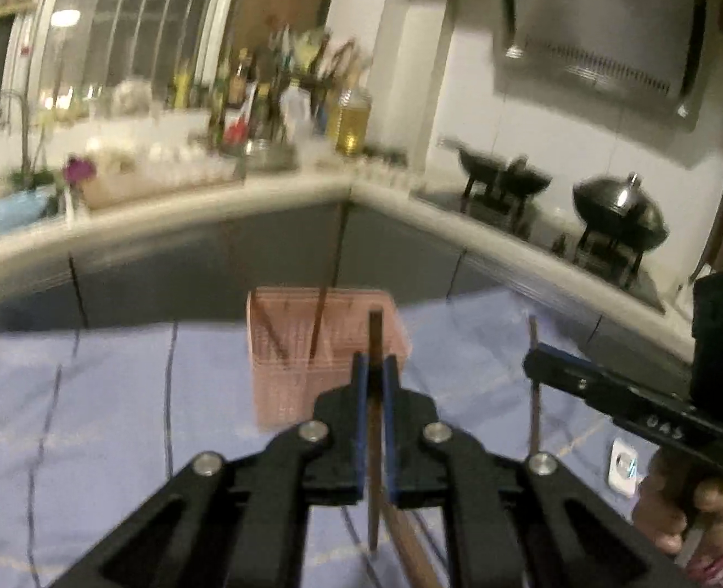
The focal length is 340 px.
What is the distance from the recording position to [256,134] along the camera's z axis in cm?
102.2

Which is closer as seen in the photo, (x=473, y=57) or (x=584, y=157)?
(x=584, y=157)

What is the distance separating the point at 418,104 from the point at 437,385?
113.7cm

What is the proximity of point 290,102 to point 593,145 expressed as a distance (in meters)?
1.07

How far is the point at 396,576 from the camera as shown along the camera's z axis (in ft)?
0.75

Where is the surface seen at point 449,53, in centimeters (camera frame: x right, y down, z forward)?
(35.0, -97.9, 109.7)

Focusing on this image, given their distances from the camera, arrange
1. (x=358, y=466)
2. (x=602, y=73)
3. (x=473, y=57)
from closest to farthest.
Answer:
1. (x=358, y=466)
2. (x=602, y=73)
3. (x=473, y=57)

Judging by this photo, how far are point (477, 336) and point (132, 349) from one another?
554mm

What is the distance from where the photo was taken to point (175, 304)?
65.9cm

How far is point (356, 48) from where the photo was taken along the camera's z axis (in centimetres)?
106.0

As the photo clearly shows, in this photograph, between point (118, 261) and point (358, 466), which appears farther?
point (118, 261)

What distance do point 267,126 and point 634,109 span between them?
129.4 cm

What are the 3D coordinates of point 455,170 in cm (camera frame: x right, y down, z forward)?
(38.2, -50.3, 127.9)

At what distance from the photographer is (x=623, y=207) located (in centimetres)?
62.8

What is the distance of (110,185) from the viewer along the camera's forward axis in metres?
0.58

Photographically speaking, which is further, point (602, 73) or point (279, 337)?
point (602, 73)

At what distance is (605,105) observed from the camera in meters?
0.81

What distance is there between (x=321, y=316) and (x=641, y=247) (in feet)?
2.76

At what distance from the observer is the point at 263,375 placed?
30.0cm

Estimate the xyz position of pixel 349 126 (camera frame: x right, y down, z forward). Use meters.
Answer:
(-0.043, -0.577, 1.070)

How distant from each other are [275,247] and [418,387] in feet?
1.78

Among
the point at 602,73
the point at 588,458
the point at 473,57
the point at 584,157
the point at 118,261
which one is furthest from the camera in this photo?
the point at 473,57

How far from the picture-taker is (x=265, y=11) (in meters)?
0.95
